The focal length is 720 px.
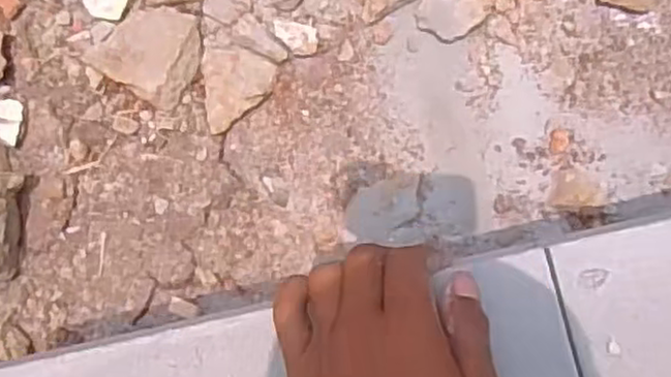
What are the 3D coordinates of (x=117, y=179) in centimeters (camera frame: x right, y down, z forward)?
(-18.8, -0.8, 60.5)

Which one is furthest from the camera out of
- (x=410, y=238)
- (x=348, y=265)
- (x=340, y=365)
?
(x=410, y=238)

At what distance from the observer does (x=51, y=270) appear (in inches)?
23.75

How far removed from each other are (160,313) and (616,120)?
40.0cm

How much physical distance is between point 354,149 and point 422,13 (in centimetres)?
12.7

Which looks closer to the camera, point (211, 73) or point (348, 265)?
point (348, 265)

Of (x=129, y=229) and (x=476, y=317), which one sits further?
(x=129, y=229)

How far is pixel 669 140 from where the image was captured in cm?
58.7

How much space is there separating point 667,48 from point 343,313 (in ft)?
1.354

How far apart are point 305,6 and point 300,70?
58 mm

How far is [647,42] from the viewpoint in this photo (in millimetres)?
601

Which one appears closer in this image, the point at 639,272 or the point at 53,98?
the point at 639,272

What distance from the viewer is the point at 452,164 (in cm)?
59.0

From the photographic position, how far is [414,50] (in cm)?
60.0

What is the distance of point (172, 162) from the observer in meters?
0.607

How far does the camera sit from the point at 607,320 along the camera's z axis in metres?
0.362

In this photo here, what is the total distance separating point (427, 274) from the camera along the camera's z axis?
1.151 feet

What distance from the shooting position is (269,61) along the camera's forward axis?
0.603 m

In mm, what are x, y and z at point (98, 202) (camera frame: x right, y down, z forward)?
(-204, 12, 605)

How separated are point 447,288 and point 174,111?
0.347m

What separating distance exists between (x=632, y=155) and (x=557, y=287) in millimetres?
262

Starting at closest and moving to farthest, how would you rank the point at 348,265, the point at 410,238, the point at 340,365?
the point at 340,365, the point at 348,265, the point at 410,238

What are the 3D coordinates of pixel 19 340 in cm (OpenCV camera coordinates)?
(-26.8, 12.8, 60.0)
